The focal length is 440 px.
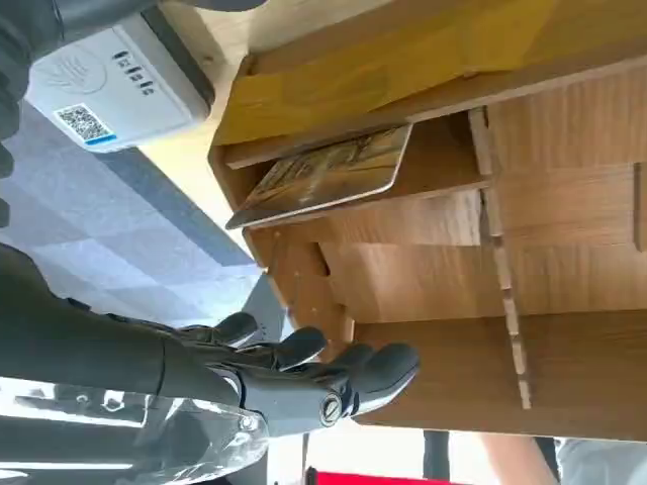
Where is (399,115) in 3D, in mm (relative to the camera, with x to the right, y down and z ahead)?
(25, -42, 148)

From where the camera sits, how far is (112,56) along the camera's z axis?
0.184 meters

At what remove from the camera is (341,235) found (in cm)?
22.9

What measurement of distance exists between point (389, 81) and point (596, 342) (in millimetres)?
165

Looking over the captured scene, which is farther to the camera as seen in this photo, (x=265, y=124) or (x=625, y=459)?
(x=625, y=459)

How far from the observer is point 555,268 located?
215 millimetres

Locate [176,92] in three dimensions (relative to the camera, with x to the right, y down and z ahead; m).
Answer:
(-0.068, -0.070, 0.200)

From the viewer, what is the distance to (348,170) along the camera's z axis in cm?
13.3

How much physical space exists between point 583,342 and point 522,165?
0.354 feet

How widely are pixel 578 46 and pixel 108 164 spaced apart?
5.630 ft

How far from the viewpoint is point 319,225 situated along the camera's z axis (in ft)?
0.759

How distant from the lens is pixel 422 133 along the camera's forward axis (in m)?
0.174

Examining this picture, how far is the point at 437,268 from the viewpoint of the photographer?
0.235 m

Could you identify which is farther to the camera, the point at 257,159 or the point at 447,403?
the point at 447,403

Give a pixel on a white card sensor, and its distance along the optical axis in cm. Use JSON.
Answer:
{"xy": [121, 85], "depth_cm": 19.7}

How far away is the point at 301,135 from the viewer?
0.539ft

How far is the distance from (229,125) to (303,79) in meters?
0.037

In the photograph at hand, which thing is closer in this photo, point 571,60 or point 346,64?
point 571,60
